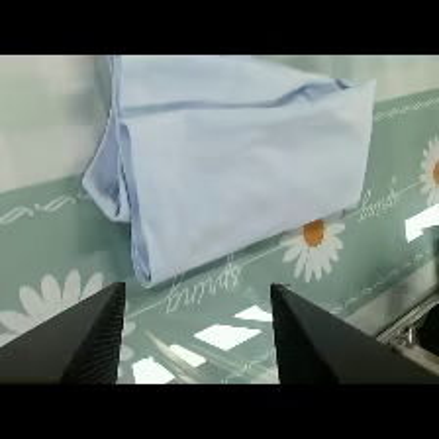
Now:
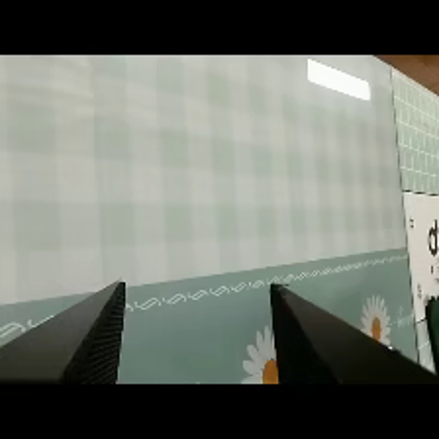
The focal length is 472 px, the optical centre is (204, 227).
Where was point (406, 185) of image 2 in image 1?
out of view
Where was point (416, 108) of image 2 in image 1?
out of view
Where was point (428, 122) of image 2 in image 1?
out of view
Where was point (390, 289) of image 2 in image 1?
out of view
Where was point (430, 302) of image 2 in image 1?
out of view
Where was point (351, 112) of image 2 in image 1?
out of view
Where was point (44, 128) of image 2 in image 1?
out of view
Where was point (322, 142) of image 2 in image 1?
out of view
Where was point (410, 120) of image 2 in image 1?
out of view
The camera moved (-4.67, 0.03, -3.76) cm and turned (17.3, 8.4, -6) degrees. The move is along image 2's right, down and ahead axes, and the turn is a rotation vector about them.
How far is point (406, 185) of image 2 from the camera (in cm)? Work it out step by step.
Same point in image 1: out of view, so can't triangulate
Estimated depth ≈ 96.7 cm
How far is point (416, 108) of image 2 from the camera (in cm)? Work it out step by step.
Same point in image 1: out of view, so can't triangulate
Estimated depth ≈ 105.5 cm
